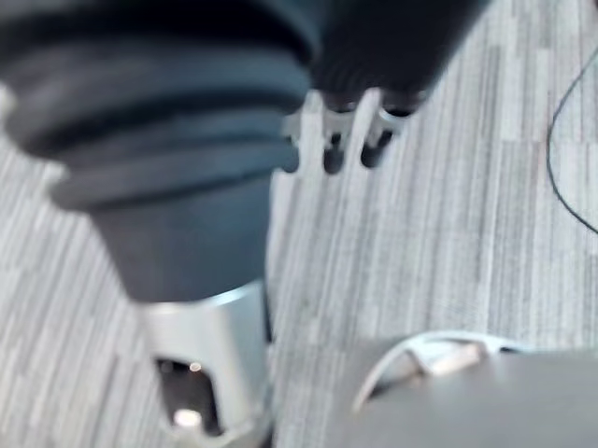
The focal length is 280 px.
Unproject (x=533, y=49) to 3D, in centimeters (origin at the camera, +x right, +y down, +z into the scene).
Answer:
(51.4, -39.4, 58.9)

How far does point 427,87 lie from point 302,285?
0.489 meters

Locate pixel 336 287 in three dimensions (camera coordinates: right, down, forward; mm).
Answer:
(91, 107, 565)

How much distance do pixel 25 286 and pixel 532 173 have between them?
4.182 feet

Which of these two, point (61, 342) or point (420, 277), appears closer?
point (420, 277)

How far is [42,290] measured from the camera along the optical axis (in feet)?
2.563

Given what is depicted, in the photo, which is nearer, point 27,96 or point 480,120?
point 27,96

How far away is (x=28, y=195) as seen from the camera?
904mm

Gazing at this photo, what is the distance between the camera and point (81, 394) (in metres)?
0.670

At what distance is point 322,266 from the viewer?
1.910 ft

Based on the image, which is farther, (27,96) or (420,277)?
(420,277)

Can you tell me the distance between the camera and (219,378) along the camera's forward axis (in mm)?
67

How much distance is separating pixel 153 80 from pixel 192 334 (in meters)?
0.055

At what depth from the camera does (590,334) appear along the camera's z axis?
1.456ft

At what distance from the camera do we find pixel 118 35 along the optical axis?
0.068 meters

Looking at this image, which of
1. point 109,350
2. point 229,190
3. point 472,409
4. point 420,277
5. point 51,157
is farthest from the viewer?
point 109,350

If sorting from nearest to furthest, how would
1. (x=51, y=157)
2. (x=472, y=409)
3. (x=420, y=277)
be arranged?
(x=51, y=157), (x=472, y=409), (x=420, y=277)

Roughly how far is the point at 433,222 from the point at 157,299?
0.579 metres

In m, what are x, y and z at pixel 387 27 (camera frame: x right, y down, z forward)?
(0.032, -0.070, 0.095)

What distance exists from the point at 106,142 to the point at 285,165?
53 mm

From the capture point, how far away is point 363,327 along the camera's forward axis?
534 mm

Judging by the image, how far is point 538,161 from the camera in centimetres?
53.7

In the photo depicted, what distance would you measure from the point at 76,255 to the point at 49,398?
0.361 metres
